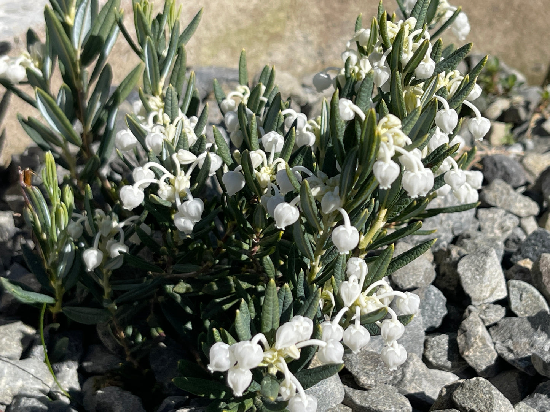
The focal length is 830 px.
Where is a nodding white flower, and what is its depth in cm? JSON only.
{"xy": [247, 354], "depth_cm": 17.2}
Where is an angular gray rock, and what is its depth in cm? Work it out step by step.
Location: (477, 346)
Edges: (466, 318), (489, 376)
Apparent span = √((489 - 466)² + (376 - 318)²) = 62 px
Physical span ≈ 1.9 cm
Depth = focal length × physical span / apparent span = 830 × 1.9 / 62 = 25.4 cm
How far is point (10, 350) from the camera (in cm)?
23.8
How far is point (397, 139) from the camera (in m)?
0.177
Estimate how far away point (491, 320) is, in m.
0.260
